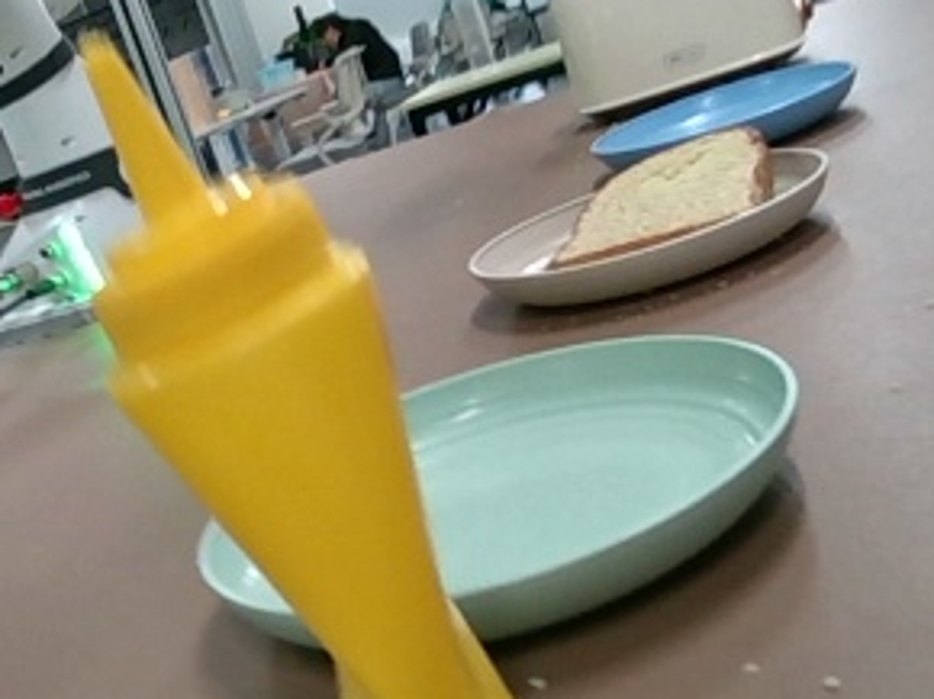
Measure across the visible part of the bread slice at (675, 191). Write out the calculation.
Actual size ≈ 10.9 cm
Opposite edges: (573, 229), (766, 158)
Size in the image = √((766 - 573)² + (229 - 158)²) = 206 px
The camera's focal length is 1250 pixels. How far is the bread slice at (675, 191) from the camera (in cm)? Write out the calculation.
Depth = focal length × actual size / size in the image = 1250 × 10.9 / 206 = 66.1 cm
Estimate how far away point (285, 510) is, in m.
0.19
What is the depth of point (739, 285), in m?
0.59
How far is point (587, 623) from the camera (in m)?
0.33
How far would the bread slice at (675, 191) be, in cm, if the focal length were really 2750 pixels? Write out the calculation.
Depth = focal length × actual size / size in the image = 2750 × 10.9 / 206 = 145.5 cm
